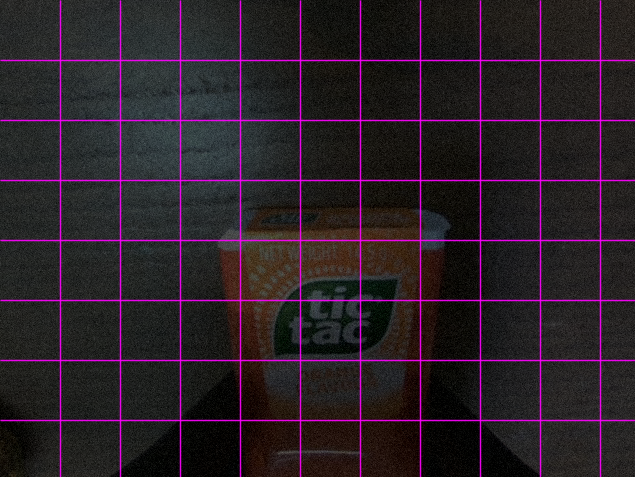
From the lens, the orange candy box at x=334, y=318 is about 0.07 metres away.
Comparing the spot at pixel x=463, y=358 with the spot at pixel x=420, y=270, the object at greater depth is the spot at pixel x=463, y=358.
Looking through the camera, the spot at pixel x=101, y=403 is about 0.10 metres away.
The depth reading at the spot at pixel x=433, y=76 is 0.08 metres.
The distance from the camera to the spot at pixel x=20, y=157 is 0.08 metres.
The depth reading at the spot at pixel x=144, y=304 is 0.09 metres.
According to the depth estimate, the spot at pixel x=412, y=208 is 0.08 metres from the camera.
